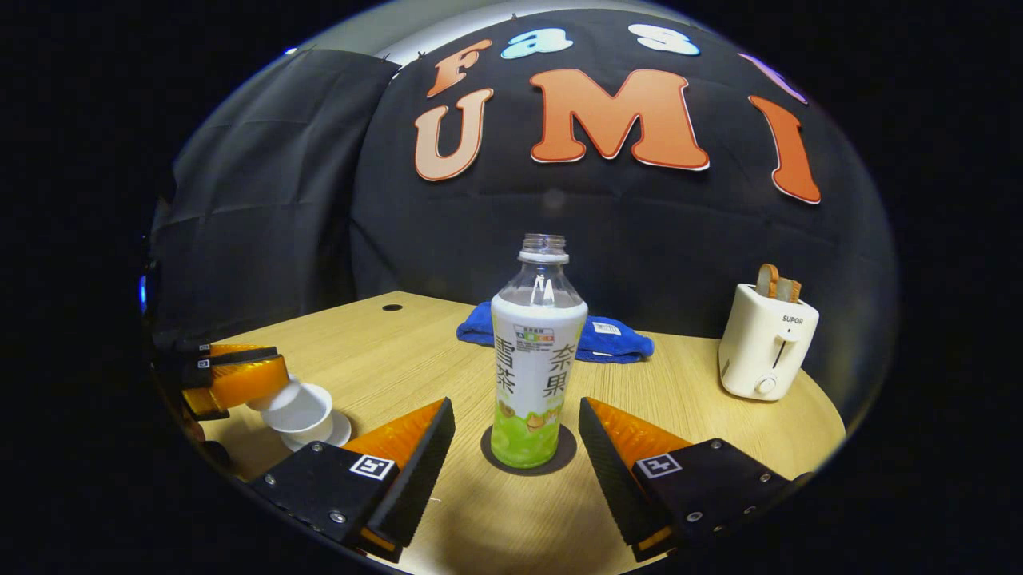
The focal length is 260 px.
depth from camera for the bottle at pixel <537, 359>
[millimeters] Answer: 127 mm.
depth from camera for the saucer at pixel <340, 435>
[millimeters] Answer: 164 mm.
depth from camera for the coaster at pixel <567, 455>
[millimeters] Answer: 184 mm.
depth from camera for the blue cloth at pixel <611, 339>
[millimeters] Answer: 382 mm.
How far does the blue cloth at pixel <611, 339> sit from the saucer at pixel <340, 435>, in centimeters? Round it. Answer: 39 cm.
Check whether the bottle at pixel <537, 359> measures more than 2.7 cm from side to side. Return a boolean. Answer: True
